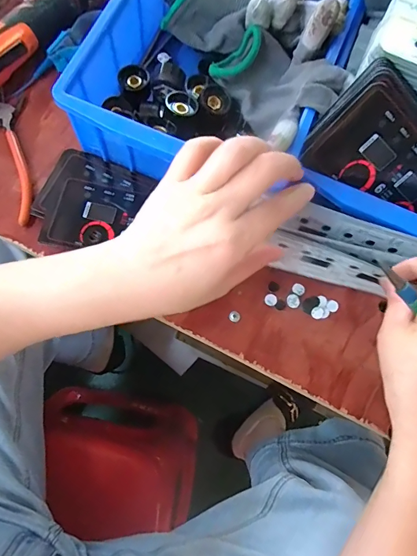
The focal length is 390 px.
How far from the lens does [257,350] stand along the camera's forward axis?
35.7cm

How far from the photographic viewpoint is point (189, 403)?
112.0cm

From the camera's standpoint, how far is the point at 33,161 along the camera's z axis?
394mm

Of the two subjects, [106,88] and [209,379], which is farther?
[209,379]

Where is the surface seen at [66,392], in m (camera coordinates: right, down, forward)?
(-0.322, 0.262, 0.864)

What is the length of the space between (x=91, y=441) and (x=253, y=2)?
582mm

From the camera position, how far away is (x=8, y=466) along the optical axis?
41.0 cm

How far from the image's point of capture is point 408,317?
26.9 centimetres

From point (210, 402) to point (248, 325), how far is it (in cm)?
80.1

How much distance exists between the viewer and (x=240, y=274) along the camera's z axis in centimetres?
26.4

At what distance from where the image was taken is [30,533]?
358 millimetres

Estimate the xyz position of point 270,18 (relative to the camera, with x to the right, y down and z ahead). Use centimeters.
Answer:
(5.6, -23.3, 36.4)

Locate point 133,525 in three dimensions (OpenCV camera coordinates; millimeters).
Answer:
(-96, 316, 483)

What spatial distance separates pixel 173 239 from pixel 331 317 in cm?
20.1

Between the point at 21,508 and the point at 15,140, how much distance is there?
1.279ft

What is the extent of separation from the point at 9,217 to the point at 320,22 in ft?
1.057

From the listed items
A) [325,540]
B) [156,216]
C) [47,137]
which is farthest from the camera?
[47,137]

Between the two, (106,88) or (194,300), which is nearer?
(194,300)

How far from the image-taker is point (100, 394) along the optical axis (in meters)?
1.013

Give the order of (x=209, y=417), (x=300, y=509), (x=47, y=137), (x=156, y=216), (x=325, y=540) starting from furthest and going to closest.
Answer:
(x=209, y=417) > (x=47, y=137) > (x=300, y=509) > (x=325, y=540) > (x=156, y=216)

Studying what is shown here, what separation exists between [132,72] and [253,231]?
249mm

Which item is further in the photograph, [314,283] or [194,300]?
[314,283]

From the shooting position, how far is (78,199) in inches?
14.56
